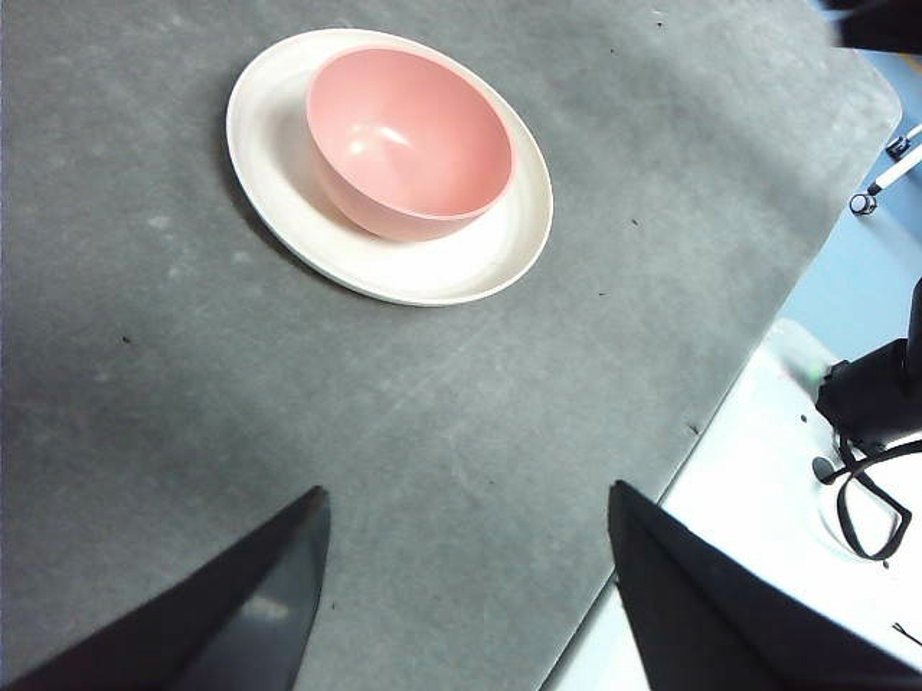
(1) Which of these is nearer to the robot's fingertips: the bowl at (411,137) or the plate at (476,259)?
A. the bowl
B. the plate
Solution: B
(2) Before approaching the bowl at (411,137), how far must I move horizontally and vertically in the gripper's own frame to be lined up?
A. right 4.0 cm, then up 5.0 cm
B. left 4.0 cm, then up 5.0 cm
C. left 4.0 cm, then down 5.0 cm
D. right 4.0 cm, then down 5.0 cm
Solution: B
